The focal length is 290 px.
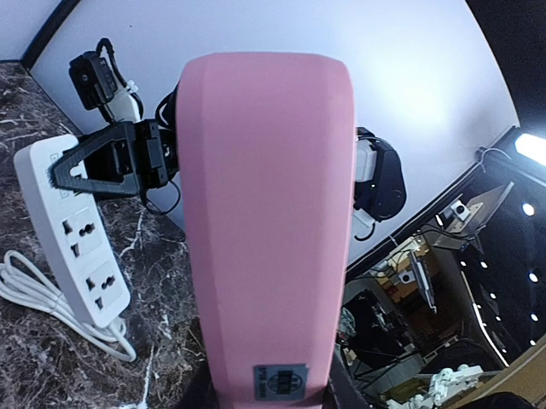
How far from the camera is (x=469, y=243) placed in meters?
0.568

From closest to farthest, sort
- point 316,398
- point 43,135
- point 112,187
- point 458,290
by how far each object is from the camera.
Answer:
1. point 316,398
2. point 112,187
3. point 43,135
4. point 458,290

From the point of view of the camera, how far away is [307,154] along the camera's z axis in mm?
47

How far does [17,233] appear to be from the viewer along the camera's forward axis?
27.8 centimetres

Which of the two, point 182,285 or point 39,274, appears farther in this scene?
point 182,285

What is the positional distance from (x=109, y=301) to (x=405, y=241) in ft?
2.504

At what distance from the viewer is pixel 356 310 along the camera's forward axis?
137.07 inches

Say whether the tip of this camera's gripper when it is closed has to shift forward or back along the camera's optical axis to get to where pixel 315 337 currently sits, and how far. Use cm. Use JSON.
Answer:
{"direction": "back", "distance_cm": 3.3}

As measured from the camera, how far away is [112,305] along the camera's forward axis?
21.6cm

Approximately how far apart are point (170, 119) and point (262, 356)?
11.76 inches

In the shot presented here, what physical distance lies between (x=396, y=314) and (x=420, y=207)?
380.1 centimetres

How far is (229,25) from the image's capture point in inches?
21.22

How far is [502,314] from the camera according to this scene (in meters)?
3.743

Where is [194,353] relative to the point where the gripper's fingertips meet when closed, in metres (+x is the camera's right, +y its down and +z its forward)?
(-0.116, 0.180, 0.323)

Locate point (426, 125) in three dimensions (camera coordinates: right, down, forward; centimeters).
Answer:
(40.5, -20.2, 64.4)

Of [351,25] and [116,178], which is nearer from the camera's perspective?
[116,178]

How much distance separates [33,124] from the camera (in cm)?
40.6

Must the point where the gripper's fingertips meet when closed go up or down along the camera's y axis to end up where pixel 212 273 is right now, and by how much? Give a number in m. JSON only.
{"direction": "up", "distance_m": 0.041}

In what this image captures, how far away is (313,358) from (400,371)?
12.181 ft

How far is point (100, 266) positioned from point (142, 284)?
9.35 inches

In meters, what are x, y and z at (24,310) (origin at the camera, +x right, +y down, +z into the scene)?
(-0.266, 0.116, 0.231)

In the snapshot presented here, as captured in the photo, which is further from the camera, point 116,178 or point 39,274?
point 39,274

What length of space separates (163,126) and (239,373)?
0.303 meters

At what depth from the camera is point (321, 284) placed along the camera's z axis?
55 millimetres

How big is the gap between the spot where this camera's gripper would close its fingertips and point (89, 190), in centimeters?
18.9

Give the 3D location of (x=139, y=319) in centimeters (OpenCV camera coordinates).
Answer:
(-18.2, 16.5, 37.5)

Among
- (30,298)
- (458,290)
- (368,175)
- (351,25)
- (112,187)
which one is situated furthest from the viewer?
(458,290)
